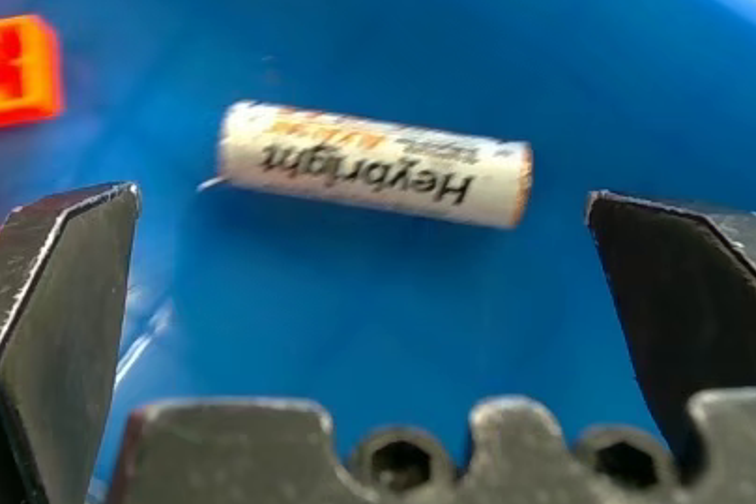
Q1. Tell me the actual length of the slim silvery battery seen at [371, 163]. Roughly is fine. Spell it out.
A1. five centimetres

